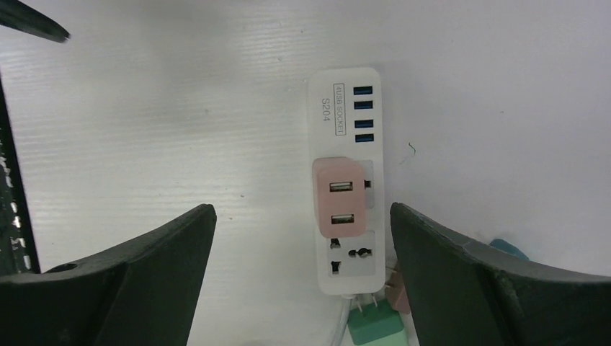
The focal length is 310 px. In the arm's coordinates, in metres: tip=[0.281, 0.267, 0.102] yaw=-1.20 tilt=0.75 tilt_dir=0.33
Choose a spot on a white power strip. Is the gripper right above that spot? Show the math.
White power strip: at (344, 101)
Going straight down, the gripper lands at: (297, 178)
Error right in the image ~ 0.032 m
Error up in the image ~ 0.056 m
Image right, in the arm's axes = (cos(yaw), sin(yaw)) = (cos(-1.20), sin(-1.20)) = (0.362, -0.932)
Image up, in the arm's axes = (-sin(yaw), cos(yaw)) = (0.932, 0.362)
Move = error right * image right + error up * image up = 0.032 * (0.362, -0.932) + 0.056 * (0.932, 0.362) = (0.064, -0.010) m
Target = tip + move = (0.281, 0.267) + (0.064, -0.010) = (0.345, 0.257) m
Distance to move = sqrt(0.064**2 + (-0.010)**2) = 0.065 m
Lined up (within 0.02 m)? 0.065 >= 0.02, so no
